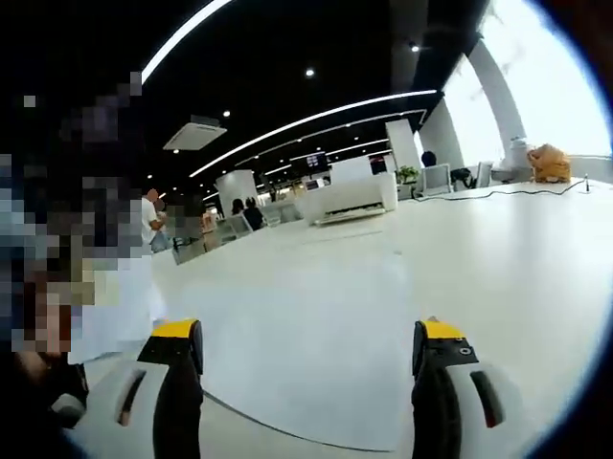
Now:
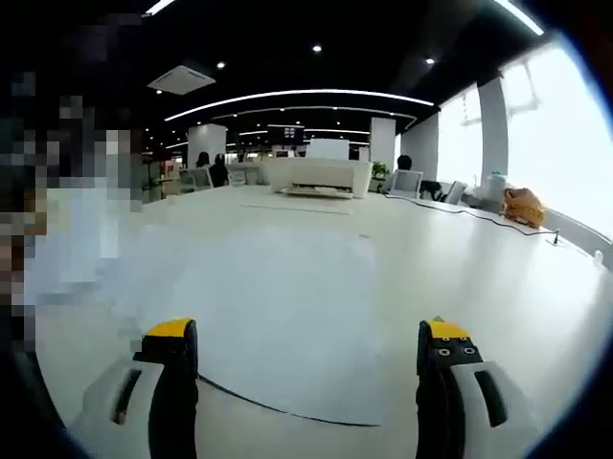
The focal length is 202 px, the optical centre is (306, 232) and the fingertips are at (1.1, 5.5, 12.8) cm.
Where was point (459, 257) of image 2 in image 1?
[499, 243]
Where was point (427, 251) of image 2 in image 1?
[464, 246]
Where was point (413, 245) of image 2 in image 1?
[447, 246]
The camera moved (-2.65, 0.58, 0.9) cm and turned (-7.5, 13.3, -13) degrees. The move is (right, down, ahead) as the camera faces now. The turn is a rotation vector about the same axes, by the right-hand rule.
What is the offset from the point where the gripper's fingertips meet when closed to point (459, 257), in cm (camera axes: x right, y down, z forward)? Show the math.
Match in image 1: (499, 243)
Lens distortion: too large to triangulate
Depth by eye ≈ 24.6 cm
Right of the camera ≈ 23.6 cm
Down from the camera ≈ 3.8 cm
Offset = (right, down, depth) − fingertips = (23.6, 3.8, 24.6) − (1.1, 5.5, 12.8) = (22.5, -1.7, 11.8) cm
Between the fingers? no
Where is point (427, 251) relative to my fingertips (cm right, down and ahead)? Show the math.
Match in image 1: (464, 246)
Lens distortion: too large to triangulate
Depth by eye ≈ 27.2 cm
Right of the camera ≈ 18.7 cm
Down from the camera ≈ 2.8 cm
Offset = (right, down, depth) − fingertips = (18.7, 2.8, 27.2) − (1.1, 5.5, 12.8) = (17.6, -2.7, 14.4) cm
Between the fingers? no
